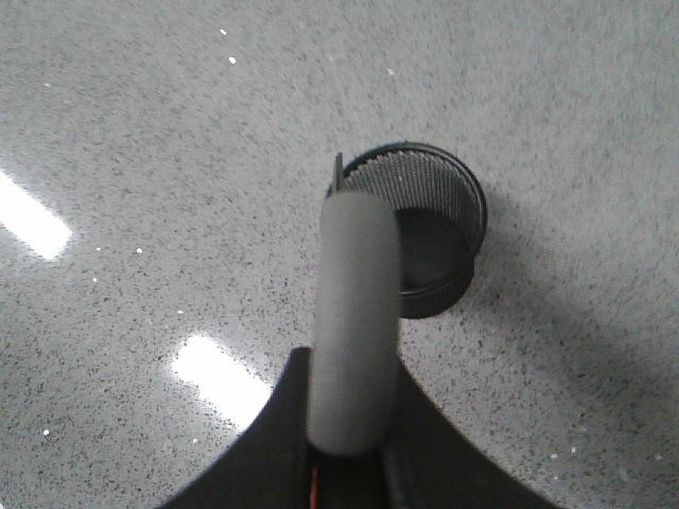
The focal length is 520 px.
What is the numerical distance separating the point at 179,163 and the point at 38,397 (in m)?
0.21

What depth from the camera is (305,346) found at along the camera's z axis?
0.37 metres

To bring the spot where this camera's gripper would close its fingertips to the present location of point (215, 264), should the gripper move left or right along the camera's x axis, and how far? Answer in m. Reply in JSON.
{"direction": "left", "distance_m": 0.099}

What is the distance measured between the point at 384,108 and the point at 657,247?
0.707 feet

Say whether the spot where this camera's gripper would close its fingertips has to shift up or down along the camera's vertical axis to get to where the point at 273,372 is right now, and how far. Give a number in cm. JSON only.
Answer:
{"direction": "down", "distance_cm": 5.9}

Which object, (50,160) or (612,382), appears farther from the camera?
(50,160)

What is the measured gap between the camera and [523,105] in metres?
0.39

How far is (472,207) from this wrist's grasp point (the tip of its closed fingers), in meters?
0.20

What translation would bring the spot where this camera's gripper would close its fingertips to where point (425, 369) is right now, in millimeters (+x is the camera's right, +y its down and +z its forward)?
(54, 52, 229)

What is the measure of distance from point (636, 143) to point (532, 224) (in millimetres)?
92

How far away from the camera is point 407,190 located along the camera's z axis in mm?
340

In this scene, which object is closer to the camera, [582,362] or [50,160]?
[582,362]

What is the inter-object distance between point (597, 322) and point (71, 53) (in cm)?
50.2

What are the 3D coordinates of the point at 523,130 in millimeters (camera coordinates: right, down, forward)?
(132, -83, 384)

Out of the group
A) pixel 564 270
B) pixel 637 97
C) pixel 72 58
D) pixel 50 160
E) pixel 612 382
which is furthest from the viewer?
pixel 72 58

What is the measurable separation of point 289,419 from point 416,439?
0.067 ft

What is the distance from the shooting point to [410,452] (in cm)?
7.3

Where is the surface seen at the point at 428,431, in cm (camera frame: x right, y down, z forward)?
(1.3, 2.8, 7.9)

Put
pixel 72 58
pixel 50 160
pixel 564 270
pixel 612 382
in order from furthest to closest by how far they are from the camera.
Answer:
pixel 72 58, pixel 50 160, pixel 564 270, pixel 612 382

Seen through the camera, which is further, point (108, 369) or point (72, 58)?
point (72, 58)

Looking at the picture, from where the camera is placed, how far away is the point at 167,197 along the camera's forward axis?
42.4cm

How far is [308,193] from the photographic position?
1.319 ft

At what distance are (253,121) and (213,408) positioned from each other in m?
0.23

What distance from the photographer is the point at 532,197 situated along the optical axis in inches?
14.50

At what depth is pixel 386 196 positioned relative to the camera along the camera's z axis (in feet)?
1.11

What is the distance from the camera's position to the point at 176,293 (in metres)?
0.40

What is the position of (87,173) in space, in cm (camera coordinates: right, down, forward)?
(-21.8, -6.0, 44.7)
